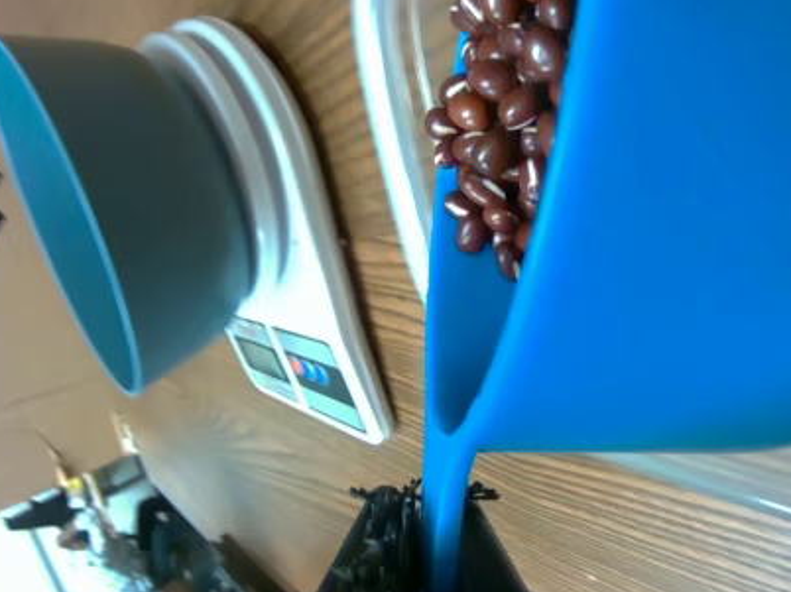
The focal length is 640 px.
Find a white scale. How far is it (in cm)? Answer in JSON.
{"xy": [298, 337], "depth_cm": 33.2}
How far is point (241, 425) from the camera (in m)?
0.546
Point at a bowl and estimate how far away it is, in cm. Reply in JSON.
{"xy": [126, 189], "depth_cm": 23.0}
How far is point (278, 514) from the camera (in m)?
0.554
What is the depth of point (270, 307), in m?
0.341
